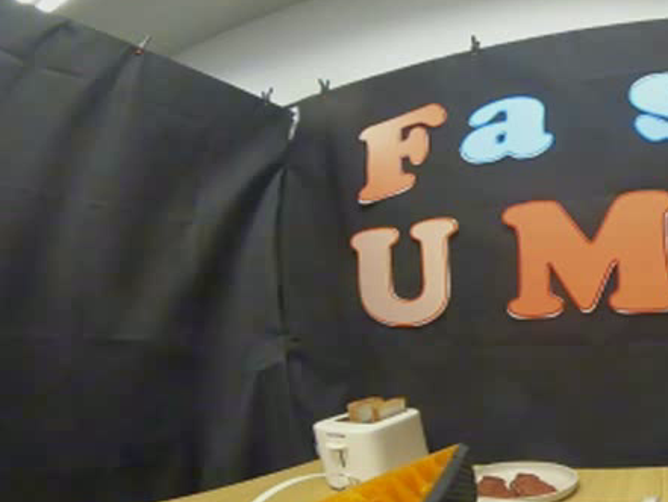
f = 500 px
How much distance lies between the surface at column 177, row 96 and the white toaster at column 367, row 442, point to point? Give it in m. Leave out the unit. 1.214
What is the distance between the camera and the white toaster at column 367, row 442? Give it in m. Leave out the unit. 0.707
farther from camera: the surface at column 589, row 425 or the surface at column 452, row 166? surface at column 452, row 166
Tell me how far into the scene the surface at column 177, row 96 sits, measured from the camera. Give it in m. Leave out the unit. 1.398
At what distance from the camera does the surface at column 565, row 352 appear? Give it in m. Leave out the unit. 0.862
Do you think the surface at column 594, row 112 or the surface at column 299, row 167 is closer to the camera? surface at column 594, row 112
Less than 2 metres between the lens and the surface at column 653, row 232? Yes.
